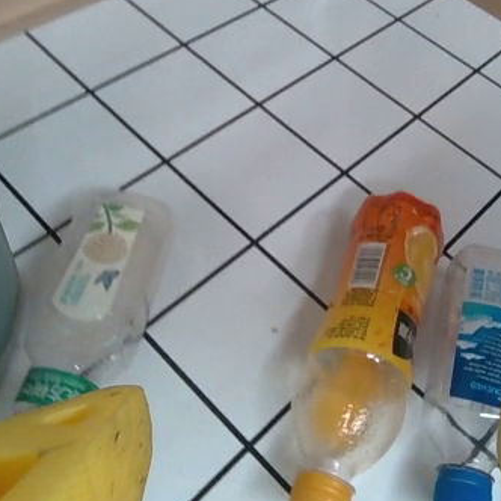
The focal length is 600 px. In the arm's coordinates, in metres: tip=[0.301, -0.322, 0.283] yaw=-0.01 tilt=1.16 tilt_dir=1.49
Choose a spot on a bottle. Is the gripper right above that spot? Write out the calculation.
Bottle: pixel (356, 378)
Where the gripper would land: below the picture
Offset right in the picture ≈ 0.053 m
Offset up in the picture ≈ 0.100 m
Picture right, in the arm's axes = (cos(yaw), sin(yaw)) = (cos(-0.01), sin(-0.01)) = (1.000, -0.010)
Picture up, in the arm's axes = (-sin(yaw), cos(yaw)) = (0.010, 1.000)
Move = offset right * picture right + offset up * picture up = 0.053 * (1.000, -0.010) + 0.100 * (0.010, 1.000) = (0.054, 0.099) m
New position = tip + move = (0.301, -0.322) + (0.054, 0.099) = (0.355, -0.223) m
Distance to move = sqrt(0.054^2 + 0.099^2) = 0.113 m
Lined up (within 0.02 m)? 0.113 >= 0.02, so no
